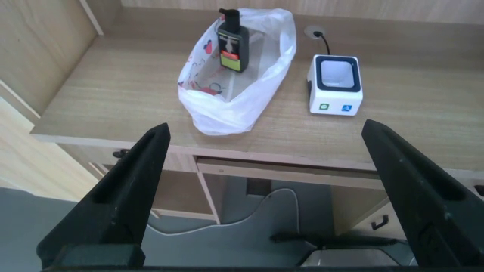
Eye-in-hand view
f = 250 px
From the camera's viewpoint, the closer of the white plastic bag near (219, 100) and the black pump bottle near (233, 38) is the white plastic bag.
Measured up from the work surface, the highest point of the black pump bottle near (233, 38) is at 13.2 cm.
